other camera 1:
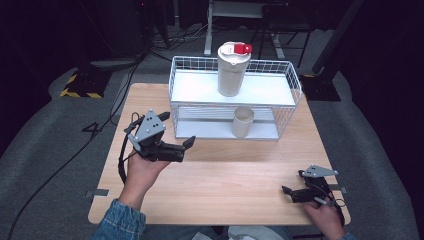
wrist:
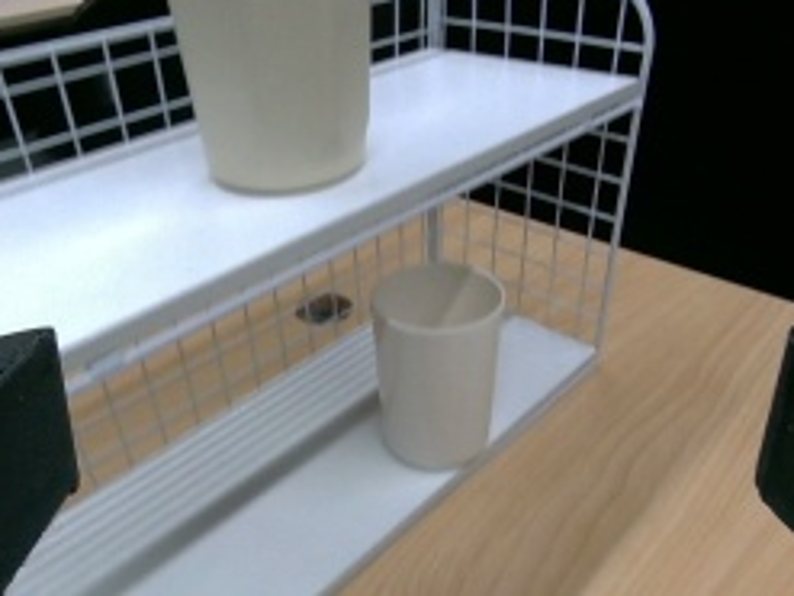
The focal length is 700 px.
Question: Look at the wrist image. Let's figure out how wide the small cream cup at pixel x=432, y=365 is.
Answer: 64 millimeters wide.

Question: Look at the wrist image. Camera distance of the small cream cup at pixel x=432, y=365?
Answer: The depth is 360 millimeters.

